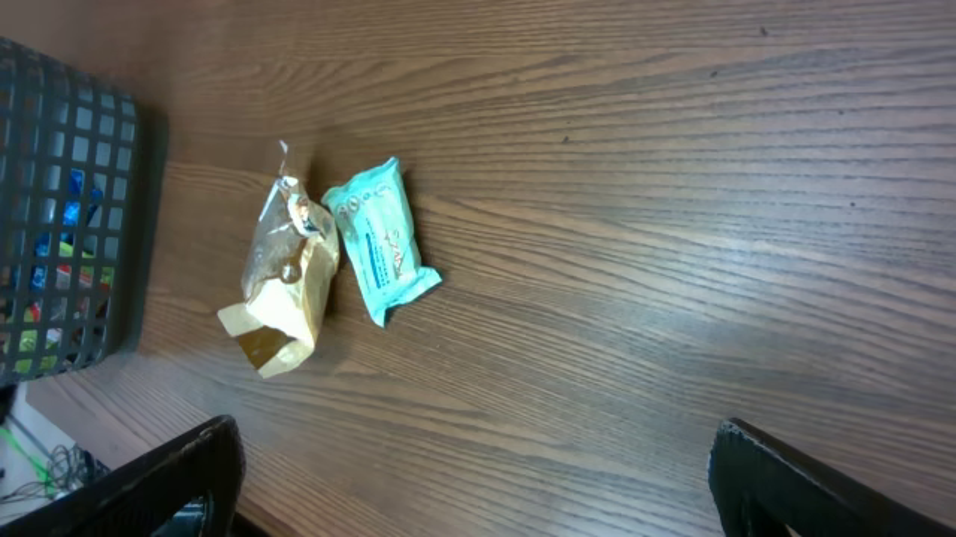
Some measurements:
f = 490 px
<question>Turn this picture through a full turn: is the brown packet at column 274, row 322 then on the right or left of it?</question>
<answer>left</answer>
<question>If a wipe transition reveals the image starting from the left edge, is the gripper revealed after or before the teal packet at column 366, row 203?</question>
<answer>after</answer>
